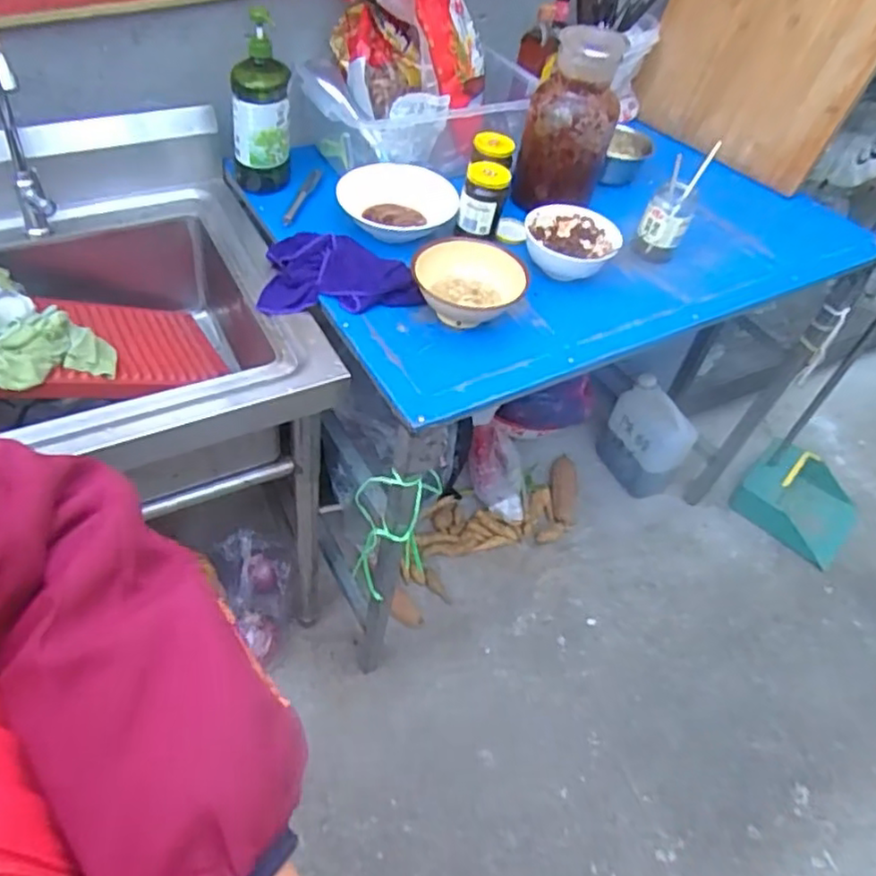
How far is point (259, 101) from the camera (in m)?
1.035
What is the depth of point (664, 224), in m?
1.017
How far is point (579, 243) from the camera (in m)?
0.998
